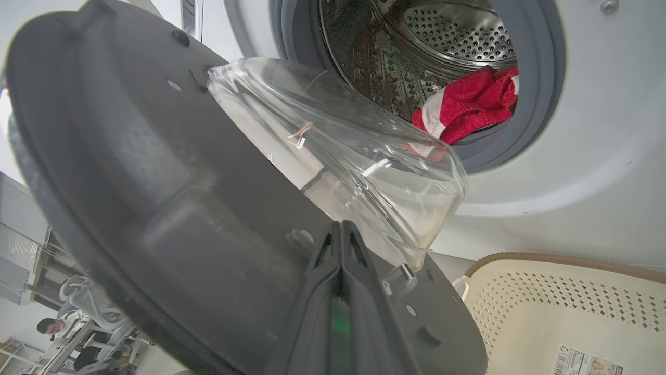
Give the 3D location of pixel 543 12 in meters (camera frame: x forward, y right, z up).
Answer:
(0.164, 0.146, 0.119)

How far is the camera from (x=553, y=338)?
0.394 m

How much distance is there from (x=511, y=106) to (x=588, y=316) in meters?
0.359

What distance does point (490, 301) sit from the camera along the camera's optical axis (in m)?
0.445

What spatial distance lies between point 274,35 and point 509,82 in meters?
0.326

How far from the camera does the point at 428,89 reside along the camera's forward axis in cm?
57.2

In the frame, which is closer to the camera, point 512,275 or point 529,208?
point 529,208

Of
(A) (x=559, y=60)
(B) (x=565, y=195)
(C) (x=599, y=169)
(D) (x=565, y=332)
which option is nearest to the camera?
(A) (x=559, y=60)

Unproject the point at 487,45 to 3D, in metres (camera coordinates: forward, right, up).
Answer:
(0.512, 0.324, 0.294)

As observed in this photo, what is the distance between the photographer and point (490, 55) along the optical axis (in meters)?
0.515

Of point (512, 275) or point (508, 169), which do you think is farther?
point (512, 275)

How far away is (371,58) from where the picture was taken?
1.852 feet

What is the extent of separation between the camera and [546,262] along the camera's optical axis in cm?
36.5

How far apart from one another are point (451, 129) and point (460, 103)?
0.039 metres

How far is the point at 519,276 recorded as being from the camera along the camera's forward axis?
42.1 centimetres

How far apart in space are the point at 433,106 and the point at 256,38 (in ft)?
0.948

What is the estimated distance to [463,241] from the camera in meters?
0.529

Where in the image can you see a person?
[52,325]
